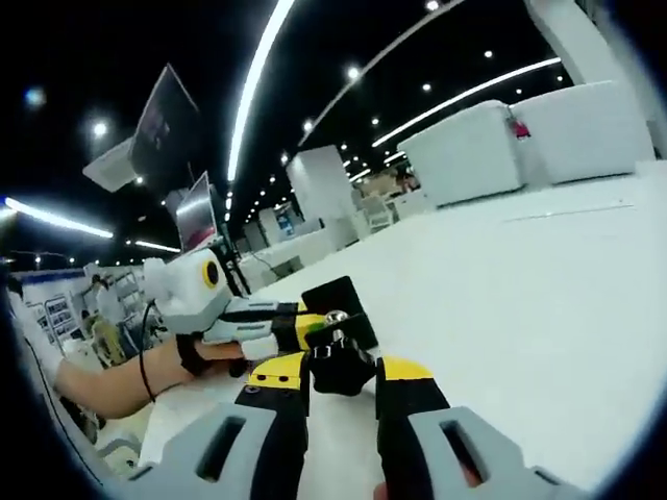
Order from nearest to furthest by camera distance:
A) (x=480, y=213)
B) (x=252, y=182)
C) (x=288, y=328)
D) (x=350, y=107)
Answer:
(x=288, y=328) < (x=480, y=213) < (x=350, y=107) < (x=252, y=182)

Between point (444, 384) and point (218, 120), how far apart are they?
3599mm

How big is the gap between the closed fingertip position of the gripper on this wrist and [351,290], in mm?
79

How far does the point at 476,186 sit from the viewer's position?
0.617m

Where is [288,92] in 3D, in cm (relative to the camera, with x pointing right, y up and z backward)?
(-89.4, 249.1, -270.7)

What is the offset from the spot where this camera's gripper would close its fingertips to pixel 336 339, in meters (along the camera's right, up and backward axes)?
(-0.018, -0.007, -0.021)

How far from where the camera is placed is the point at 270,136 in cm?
378.4

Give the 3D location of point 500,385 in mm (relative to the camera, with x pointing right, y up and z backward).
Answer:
(83, -72, -79)

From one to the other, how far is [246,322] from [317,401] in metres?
0.111

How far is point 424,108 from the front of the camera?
395.7 centimetres

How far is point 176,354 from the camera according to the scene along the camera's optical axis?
15.7cm

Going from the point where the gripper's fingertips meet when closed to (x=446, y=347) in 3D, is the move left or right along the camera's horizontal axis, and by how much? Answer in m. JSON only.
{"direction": "right", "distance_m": 0.059}

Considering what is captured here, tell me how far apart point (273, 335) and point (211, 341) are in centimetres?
5.9

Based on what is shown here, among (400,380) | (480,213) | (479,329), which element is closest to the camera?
(400,380)

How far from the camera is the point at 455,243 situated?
0.330 metres

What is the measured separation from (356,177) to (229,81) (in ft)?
12.044

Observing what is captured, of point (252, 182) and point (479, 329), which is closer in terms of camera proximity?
point (479, 329)

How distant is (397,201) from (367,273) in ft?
9.468

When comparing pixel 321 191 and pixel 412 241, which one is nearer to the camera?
pixel 412 241

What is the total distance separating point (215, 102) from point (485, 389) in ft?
10.984

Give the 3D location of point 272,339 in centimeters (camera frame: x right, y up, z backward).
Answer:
(-6.1, -7.4, -16.8)

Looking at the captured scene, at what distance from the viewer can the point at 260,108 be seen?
2.829m

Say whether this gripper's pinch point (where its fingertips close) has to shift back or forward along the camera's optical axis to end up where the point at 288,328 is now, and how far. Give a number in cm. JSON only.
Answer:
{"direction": "forward", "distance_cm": 4.8}

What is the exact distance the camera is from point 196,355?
161 mm

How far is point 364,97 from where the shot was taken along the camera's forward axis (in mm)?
3553

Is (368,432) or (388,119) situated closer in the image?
(368,432)

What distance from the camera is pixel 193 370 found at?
0.154 m
